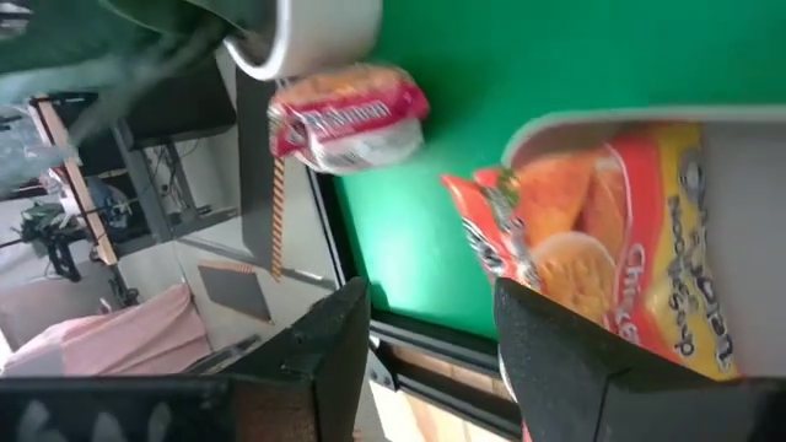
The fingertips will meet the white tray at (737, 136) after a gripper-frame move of 131 mm to the right, 34 mm up and 70 mm forward.
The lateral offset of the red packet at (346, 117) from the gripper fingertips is 38 mm to the left.
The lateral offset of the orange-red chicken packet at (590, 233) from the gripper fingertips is 56 mm to the right.
